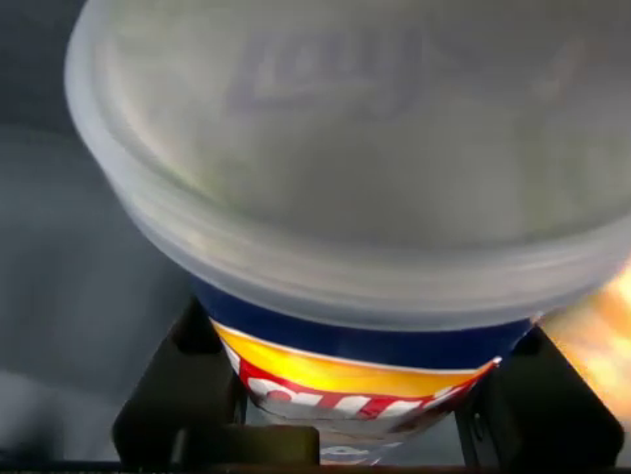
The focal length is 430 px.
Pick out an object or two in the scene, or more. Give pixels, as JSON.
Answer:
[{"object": "can", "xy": [393, 237]}]

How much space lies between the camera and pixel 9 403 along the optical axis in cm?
28.6

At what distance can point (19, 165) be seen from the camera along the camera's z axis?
12.53 inches

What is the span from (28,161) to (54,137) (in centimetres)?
3.4

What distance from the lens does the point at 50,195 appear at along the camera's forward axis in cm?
32.8

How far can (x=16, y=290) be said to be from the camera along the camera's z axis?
0.322m

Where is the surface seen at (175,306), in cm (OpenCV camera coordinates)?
(-10.4, 5.1, 31.7)

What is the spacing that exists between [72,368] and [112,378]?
0.103 feet

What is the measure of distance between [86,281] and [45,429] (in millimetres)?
103

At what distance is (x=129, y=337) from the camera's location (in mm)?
306

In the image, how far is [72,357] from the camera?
0.301 meters

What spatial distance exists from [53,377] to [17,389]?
0.024m

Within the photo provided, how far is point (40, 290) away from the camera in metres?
0.323

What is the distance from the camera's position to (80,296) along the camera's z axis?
32.0 cm

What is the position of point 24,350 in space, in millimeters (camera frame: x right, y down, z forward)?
(-210, 82, 306)
